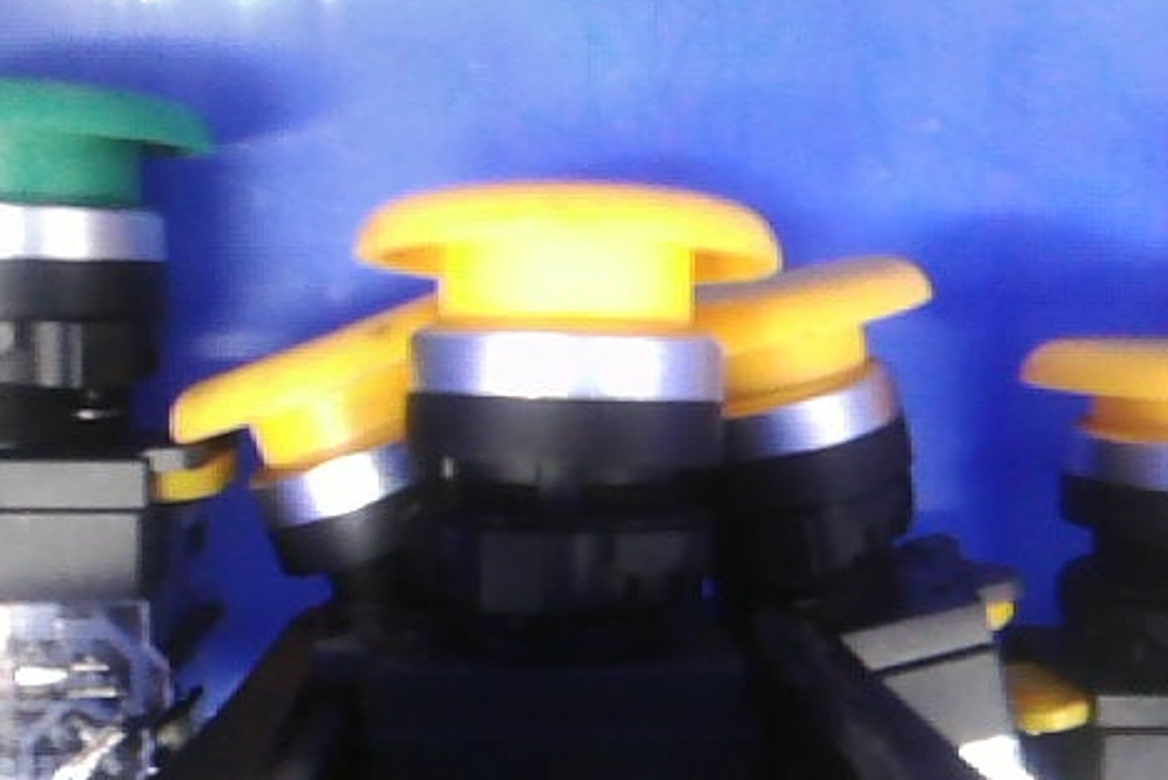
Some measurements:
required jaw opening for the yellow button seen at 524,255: 1.2 cm
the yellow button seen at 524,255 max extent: 3.7 cm
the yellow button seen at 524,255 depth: 10.2 cm
